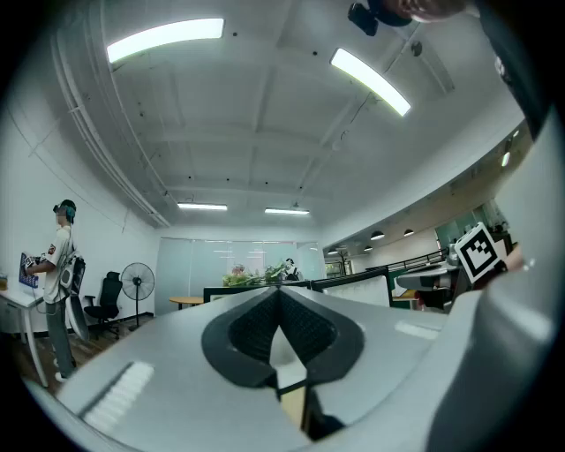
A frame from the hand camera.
Q: Is the camera more than 6 m away from point (313, 181)? Yes or no?
A: No
Q: depth check: point (218, 213) vs point (178, 264), which is farther
A: Point (218, 213)
Q: From point (264, 315), how far is point (313, 181)?
A: 4.18 m
